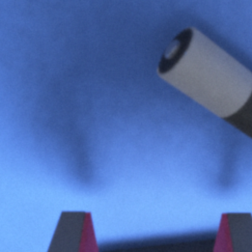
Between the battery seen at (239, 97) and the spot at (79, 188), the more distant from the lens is the spot at (79, 188).
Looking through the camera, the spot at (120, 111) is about 11.1cm away.
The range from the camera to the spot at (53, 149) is 12.5cm.
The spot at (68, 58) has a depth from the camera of 10.0cm.
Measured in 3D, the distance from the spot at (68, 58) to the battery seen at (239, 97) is 4.7cm.
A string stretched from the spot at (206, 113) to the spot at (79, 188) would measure 5.9cm.
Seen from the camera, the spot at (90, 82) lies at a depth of 10.5cm.
